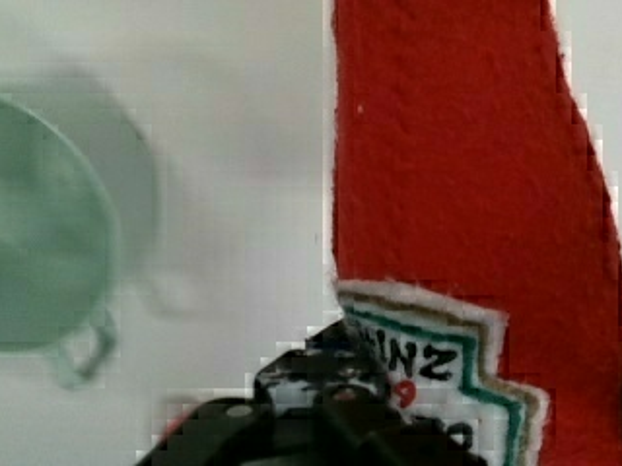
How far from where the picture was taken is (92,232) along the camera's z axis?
0.33 m

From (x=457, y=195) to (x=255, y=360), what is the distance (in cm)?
18.8

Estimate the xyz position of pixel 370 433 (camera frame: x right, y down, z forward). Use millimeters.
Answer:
(9, 30, 89)

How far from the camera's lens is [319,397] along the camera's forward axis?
10.8 centimetres

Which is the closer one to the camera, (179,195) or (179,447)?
(179,447)

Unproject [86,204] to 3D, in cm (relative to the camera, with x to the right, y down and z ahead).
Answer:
(-12.0, -1.5, 33.2)

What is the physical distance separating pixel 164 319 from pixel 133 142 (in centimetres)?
9.9

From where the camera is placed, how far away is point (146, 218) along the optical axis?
0.34m

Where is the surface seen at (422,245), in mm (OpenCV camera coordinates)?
(32, 4, 170)

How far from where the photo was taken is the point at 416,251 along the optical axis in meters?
0.17

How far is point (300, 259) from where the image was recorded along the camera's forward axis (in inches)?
13.00

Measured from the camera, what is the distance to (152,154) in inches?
13.46

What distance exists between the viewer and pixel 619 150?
0.33 metres

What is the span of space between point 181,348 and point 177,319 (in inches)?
0.62

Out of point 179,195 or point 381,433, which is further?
point 179,195

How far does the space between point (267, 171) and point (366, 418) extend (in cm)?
24.8

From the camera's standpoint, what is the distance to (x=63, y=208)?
1.093 ft

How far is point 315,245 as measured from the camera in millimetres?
331

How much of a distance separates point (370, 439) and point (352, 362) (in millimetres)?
38

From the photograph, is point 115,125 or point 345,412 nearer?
point 345,412

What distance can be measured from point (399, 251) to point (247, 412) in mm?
81
